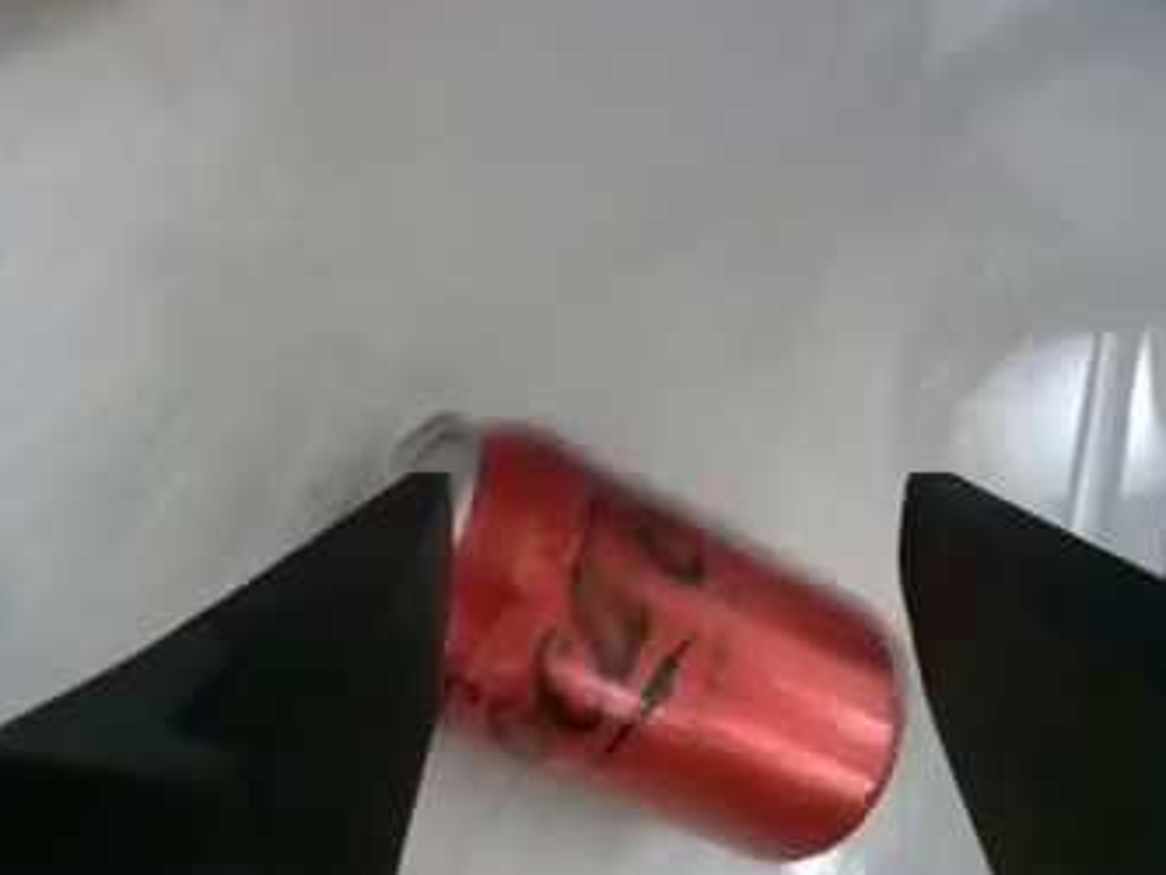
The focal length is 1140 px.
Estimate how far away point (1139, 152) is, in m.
0.484
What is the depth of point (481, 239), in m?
0.293
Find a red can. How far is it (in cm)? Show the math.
Pixel: (663, 670)
Edge pixels: (576, 775), (687, 517)
Span in pixels = √((687 − 576)² + (775 − 517)²) = 281 px
True span ≈ 5.4 cm
Depth = focal length × true span / span in pixels = 1140 × 5.4 / 281 = 21.9 cm
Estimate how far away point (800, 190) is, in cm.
36.2
